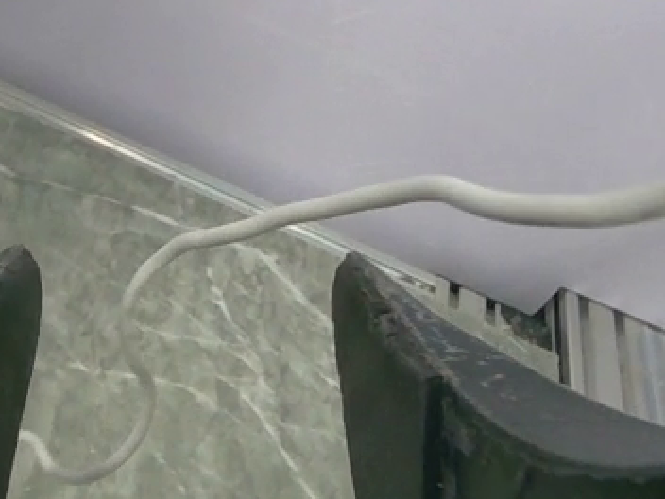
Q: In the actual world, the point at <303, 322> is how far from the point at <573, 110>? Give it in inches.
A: 8.8
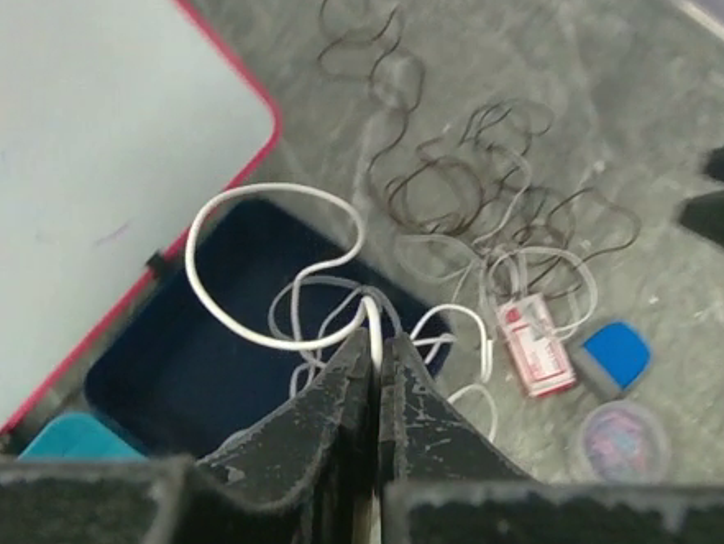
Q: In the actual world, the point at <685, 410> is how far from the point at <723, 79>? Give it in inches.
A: 12.3
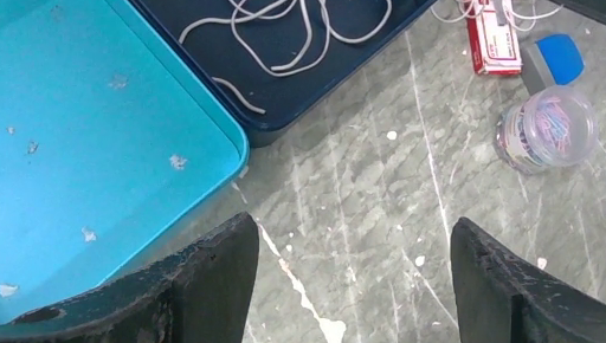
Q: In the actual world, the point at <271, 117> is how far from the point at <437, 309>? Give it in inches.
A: 7.2
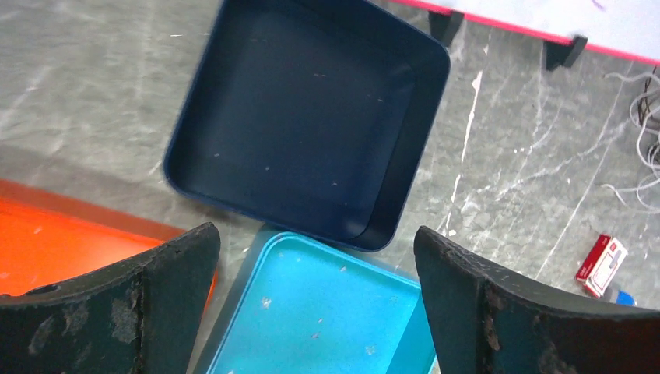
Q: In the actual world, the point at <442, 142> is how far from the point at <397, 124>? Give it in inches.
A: 2.2
